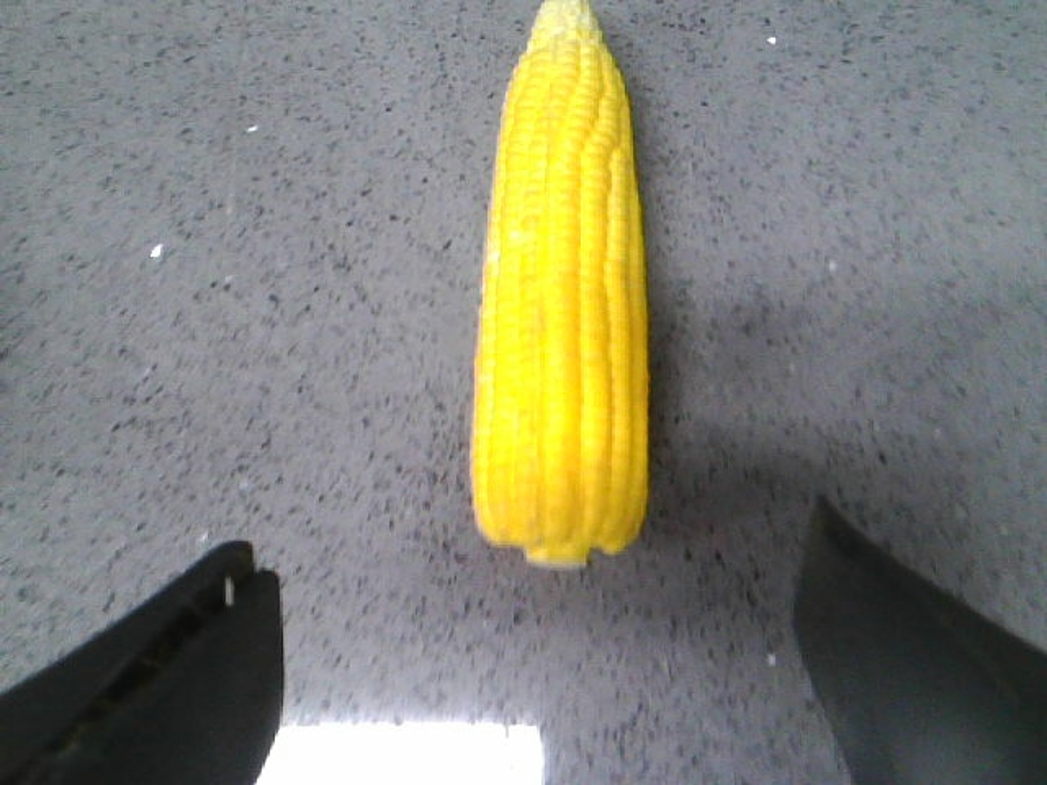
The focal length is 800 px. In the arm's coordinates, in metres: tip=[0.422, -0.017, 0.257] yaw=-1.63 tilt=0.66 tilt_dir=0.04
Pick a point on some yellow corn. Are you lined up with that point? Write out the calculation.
Yellow corn: at (561, 352)
Going straight down, the gripper lands at: (571, 608)
Offset right in the picture ≈ 0.002 m
Offset up in the picture ≈ 0.068 m
Picture right, in the arm's axes = (cos(yaw), sin(yaw)) = (cos(-1.63), sin(-1.63)) = (-0.059, -0.998)
Picture up, in the arm's axes = (-sin(yaw), cos(yaw)) = (0.998, -0.059)
Move = offset right · picture right + offset up · picture up = 0.002 · (-0.059, -0.998) + 0.068 · (0.998, -0.059) = (0.068, -0.006) m
Goal = tip + move = (0.422, -0.017) + (0.068, -0.006) = (0.490, -0.023) m
Distance to move = √(0.068² + (-0.006)²) = 0.068 m
Lined up (within 0.02 m)? 0.068 ≥ 0.02, so no
